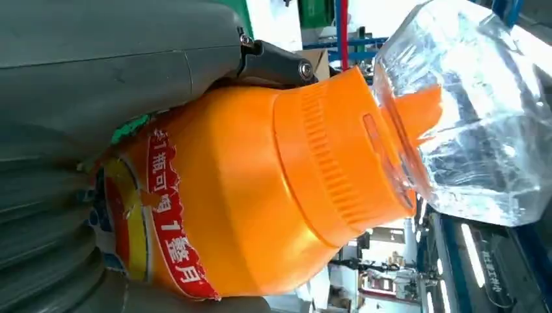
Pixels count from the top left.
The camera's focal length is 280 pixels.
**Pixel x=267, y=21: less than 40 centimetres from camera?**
no

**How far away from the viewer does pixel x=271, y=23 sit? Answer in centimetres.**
Roughly 72.3 centimetres.

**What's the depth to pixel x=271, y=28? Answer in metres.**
Looks like 0.731 metres.

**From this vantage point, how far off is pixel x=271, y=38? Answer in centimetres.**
Roughly 73.6 centimetres.

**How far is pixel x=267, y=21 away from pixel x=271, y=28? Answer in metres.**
Approximately 0.029 metres.

